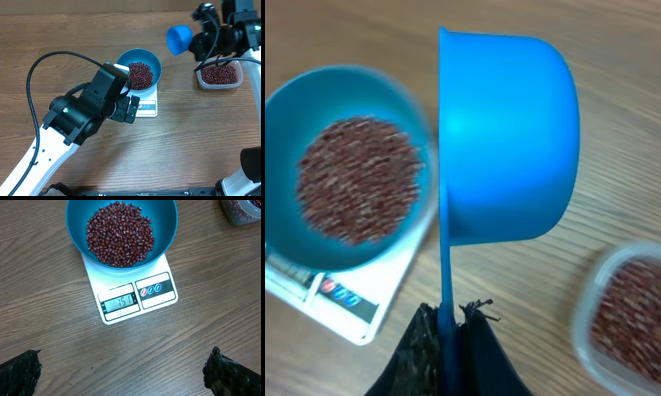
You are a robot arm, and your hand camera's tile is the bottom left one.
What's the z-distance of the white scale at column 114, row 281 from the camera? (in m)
0.333 meters
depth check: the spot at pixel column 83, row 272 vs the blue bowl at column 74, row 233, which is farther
the spot at pixel column 83, row 272
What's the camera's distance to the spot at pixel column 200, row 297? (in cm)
36.6 centimeters
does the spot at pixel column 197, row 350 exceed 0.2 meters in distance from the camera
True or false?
true
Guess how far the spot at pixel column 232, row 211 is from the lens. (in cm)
35.3 centimeters
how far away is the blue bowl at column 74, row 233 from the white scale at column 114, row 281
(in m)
0.110 meters
